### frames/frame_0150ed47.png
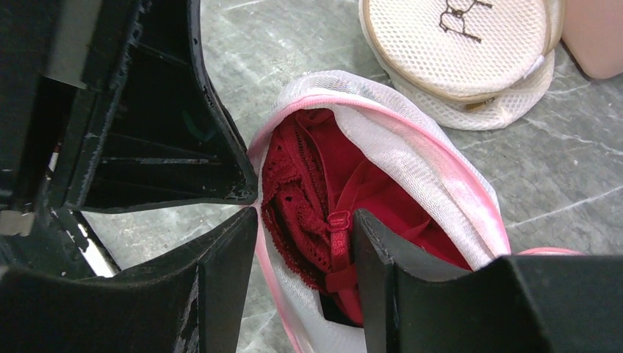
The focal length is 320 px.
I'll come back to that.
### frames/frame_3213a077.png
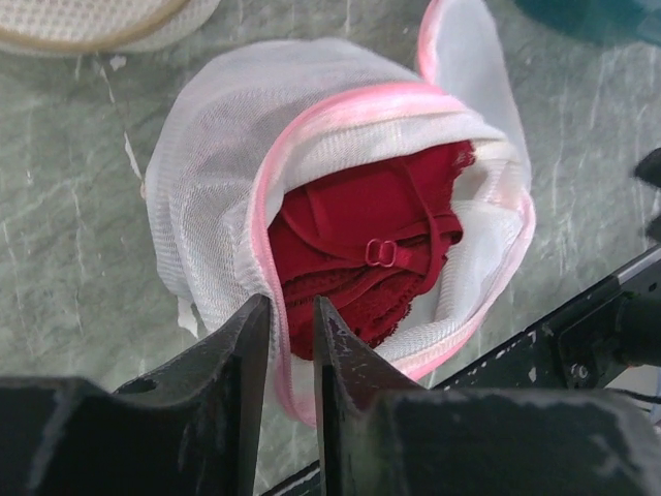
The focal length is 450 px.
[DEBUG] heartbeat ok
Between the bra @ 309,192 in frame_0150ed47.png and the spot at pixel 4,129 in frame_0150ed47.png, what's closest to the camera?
the spot at pixel 4,129 in frame_0150ed47.png

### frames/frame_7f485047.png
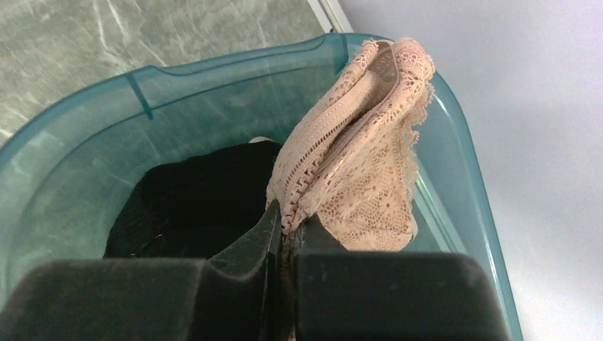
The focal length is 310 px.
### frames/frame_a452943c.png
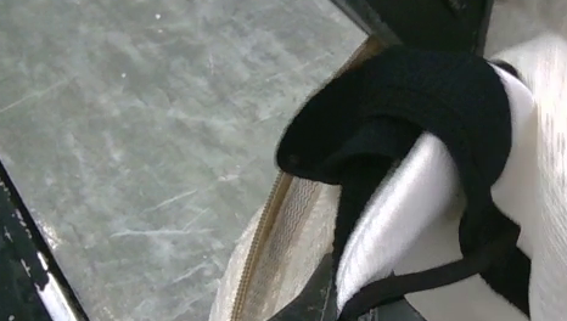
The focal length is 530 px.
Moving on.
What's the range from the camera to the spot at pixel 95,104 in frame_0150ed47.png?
~8.8 centimeters

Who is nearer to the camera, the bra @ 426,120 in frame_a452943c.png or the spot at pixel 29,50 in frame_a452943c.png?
the bra @ 426,120 in frame_a452943c.png

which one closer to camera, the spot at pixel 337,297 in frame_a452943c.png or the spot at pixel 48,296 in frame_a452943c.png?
the spot at pixel 337,297 in frame_a452943c.png

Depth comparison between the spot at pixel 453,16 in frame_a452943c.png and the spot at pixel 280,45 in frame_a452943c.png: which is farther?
the spot at pixel 280,45 in frame_a452943c.png

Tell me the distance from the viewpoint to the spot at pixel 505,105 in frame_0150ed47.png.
~27.0 centimeters

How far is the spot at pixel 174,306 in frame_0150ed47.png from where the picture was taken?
~6.5 centimeters

